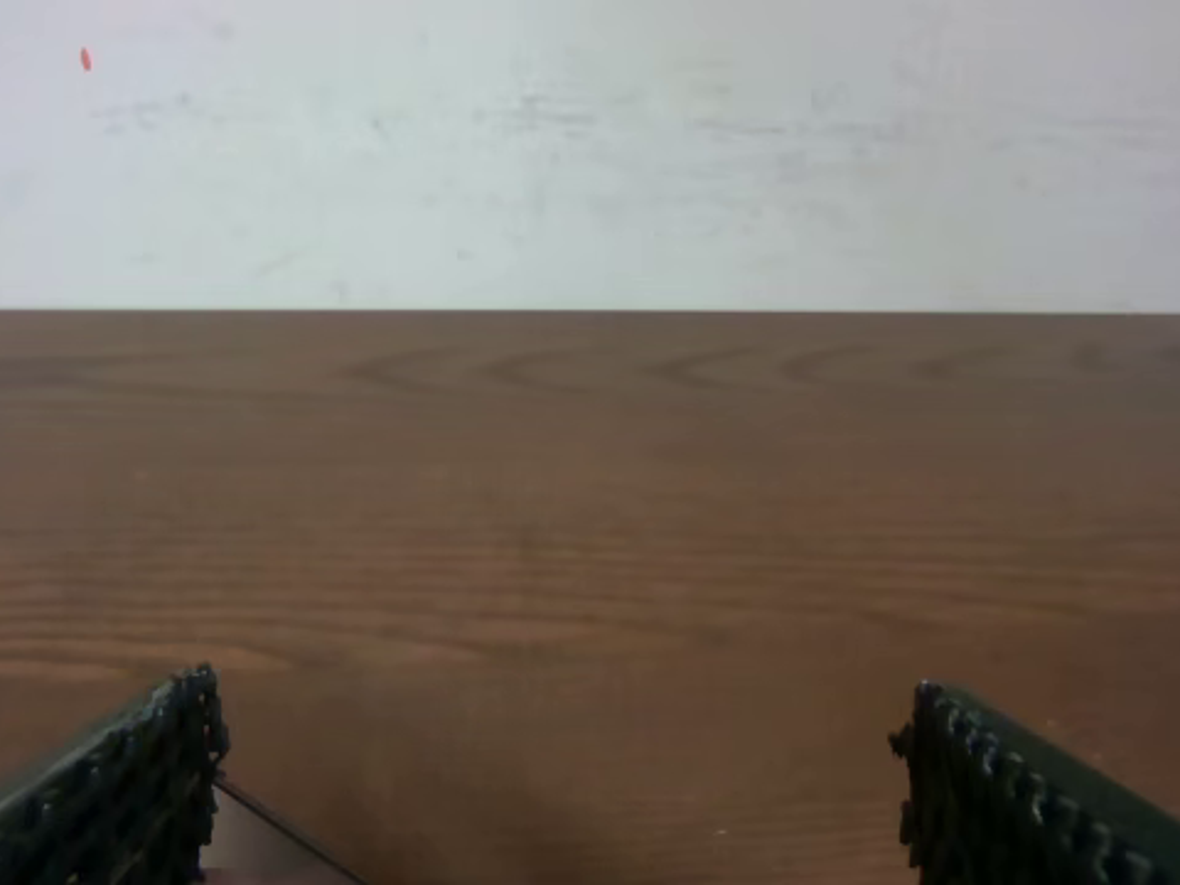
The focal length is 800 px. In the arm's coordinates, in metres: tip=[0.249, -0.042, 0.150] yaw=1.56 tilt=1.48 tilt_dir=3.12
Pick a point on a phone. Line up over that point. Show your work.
Phone: at (269, 851)
Where the gripper would land: below the image
Error right in the image ≈ -0.087 m
Error up in the image ≈ 0.082 m
Image right, in the arm's axes = (cos(yaw), sin(yaw)) = (cos(1.56), sin(1.56)) = (0.011, 1.000)
Image up, in the arm's axes = (-sin(yaw), cos(yaw)) = (-1.000, 0.011)
Move = error right * image right + error up * image up = -0.087 * (0.011, 1.000) + 0.082 * (-1.000, 0.011) = (-0.083, -0.086) m
Goal = tip + move = (0.249, -0.042) + (-0.083, -0.086) = (0.166, -0.128) m
Distance to move = sqrt((-0.083)^2 + (-0.086)^2) = 0.120 m
Already lined up (within 0.02 m)? 0.120 >= 0.02, so no
